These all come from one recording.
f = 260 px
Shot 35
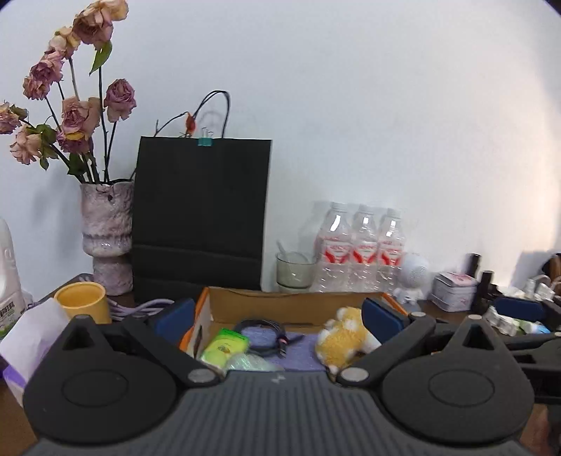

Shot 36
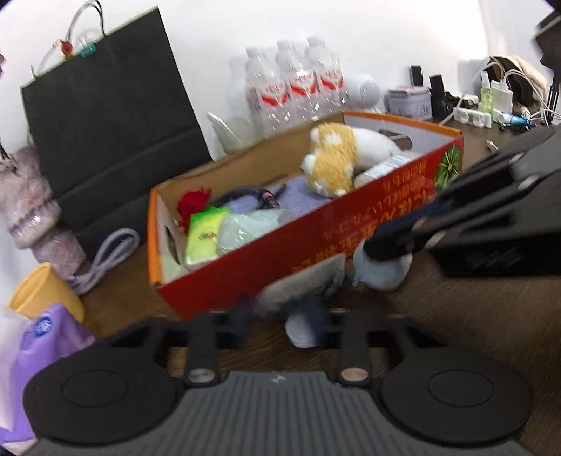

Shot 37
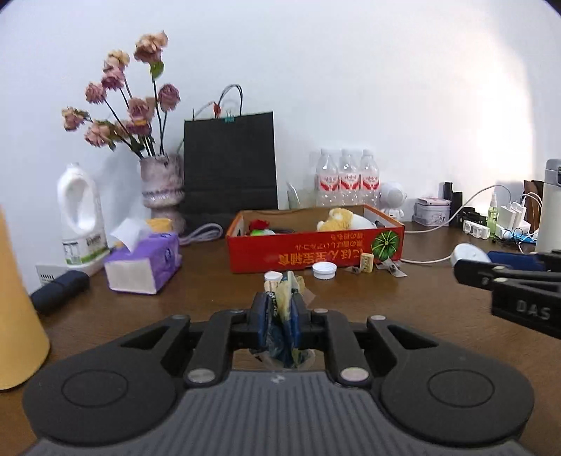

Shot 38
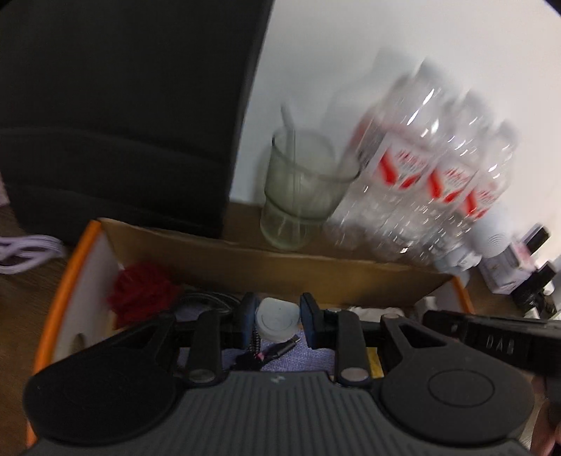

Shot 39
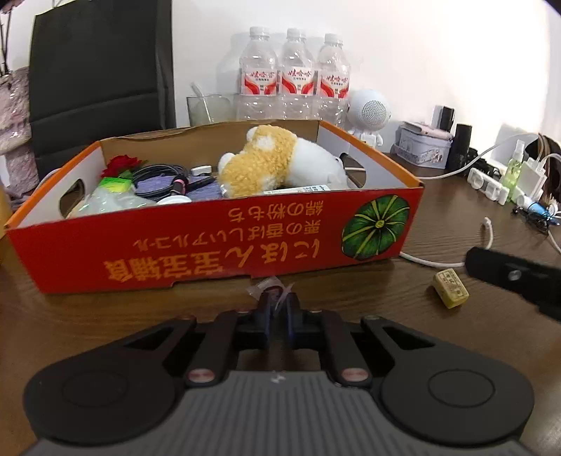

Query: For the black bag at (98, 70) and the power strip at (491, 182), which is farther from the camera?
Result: power strip
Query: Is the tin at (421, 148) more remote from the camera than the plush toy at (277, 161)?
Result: Yep.
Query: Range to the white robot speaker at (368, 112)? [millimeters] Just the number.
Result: 408
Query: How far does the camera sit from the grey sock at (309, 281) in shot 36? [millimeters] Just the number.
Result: 163
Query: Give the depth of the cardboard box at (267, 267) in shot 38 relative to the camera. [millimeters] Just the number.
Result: 204
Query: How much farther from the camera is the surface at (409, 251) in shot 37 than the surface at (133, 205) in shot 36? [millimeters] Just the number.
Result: 187
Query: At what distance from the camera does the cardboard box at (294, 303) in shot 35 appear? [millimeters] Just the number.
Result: 461
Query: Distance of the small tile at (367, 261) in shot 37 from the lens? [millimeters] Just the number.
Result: 450
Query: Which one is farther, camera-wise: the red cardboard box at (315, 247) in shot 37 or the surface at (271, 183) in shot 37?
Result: surface at (271, 183) in shot 37
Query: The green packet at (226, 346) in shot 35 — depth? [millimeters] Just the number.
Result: 345
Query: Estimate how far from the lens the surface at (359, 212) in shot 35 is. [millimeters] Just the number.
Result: 541
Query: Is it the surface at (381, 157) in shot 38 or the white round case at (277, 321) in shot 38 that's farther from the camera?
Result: surface at (381, 157) in shot 38
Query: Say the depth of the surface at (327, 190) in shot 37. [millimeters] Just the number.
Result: 737
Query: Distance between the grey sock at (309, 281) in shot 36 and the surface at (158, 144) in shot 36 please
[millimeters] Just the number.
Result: 300
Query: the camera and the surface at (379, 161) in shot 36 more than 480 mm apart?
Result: Nope.
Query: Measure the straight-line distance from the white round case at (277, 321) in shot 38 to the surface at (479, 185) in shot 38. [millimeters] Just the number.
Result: 277
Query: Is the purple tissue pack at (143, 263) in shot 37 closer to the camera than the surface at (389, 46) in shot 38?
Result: Nope.
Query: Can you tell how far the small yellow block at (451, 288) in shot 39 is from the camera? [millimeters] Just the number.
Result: 176
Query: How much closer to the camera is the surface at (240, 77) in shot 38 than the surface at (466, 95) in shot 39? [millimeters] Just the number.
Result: 345
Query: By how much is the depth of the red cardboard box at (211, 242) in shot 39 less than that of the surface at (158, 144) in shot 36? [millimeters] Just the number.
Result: 169
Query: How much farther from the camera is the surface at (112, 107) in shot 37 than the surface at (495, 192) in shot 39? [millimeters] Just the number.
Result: 335
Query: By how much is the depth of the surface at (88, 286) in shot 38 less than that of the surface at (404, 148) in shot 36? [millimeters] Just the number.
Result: 181
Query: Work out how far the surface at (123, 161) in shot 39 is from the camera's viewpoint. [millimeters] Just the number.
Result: 287
